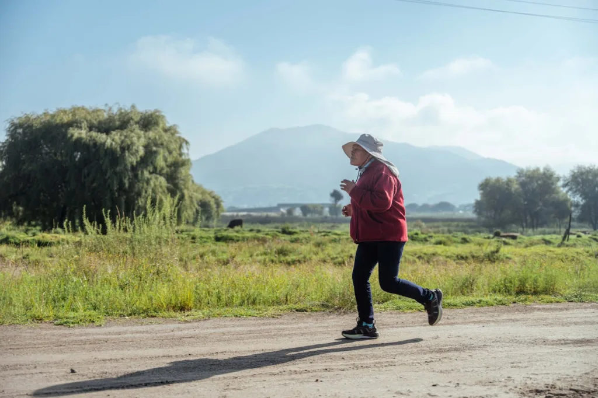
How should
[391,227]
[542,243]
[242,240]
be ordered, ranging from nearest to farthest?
[391,227] → [242,240] → [542,243]

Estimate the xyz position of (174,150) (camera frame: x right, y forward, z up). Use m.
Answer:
(-9.35, 39.91, 3.68)

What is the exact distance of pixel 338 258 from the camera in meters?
22.6

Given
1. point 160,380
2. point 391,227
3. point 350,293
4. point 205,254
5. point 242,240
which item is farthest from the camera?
point 242,240

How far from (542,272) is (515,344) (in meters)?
4.91

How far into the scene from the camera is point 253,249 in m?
25.1

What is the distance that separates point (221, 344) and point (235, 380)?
127 cm

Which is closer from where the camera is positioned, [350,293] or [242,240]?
[350,293]

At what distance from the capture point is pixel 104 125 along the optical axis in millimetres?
38312

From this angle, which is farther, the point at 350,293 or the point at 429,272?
the point at 429,272

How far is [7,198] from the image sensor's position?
3700 cm

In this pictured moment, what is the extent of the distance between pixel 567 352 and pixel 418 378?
1.80 metres

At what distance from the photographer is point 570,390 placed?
4094mm

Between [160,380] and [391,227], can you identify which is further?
[391,227]

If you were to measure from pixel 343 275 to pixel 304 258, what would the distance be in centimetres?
1455

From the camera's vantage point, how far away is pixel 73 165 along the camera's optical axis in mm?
35156

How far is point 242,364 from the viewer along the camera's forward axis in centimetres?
482

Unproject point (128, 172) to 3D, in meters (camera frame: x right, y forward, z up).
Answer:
(-11.24, 34.84, 1.75)

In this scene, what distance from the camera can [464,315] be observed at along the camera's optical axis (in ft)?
23.4

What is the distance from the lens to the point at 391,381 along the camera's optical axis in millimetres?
4297

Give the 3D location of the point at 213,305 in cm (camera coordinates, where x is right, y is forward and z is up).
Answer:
(-124, 768, -155)

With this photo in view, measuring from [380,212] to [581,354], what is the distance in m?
2.35

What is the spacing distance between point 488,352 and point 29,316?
550 centimetres
